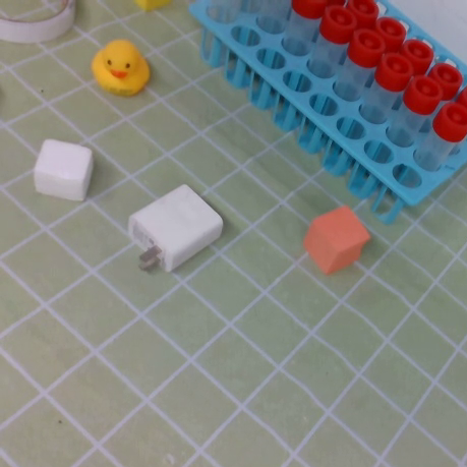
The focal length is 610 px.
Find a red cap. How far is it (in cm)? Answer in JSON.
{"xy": [364, 50], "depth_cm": 48.3}
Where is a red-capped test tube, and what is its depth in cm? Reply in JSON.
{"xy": [338, 25], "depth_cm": 48.8}
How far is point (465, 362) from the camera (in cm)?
47.9
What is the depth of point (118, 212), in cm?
45.3
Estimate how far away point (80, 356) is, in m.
0.391
